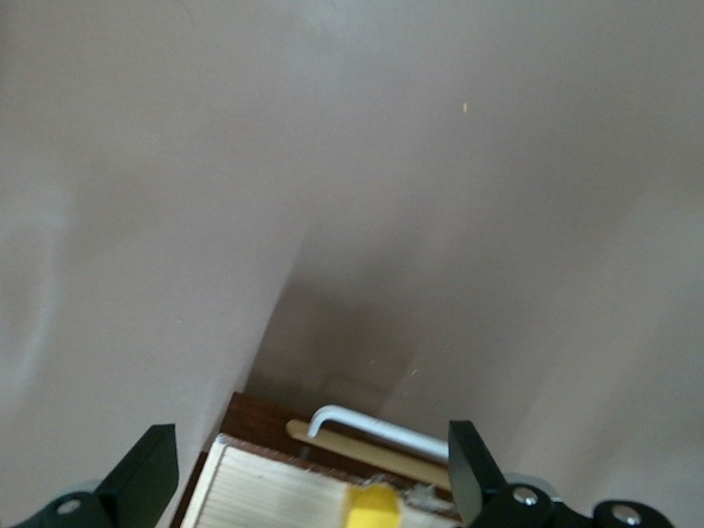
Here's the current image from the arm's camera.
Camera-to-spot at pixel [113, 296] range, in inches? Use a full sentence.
The estimated depth of the spot at pixel [113, 296] from the camera is 21.2 inches.
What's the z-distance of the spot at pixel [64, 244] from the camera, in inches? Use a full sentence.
Relative to the camera, the spot at pixel [64, 244] sits at a depth of 20.4 inches.
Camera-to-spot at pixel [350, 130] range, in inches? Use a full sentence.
The spot at pixel [350, 130] has a depth from the camera of 19.6 inches.
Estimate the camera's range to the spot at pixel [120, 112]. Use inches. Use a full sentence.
The image puts the spot at pixel [120, 112] at a depth of 19.0 inches.
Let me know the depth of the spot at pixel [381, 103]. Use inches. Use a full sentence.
From the lens, the spot at pixel [381, 103] is about 19.4 inches away.
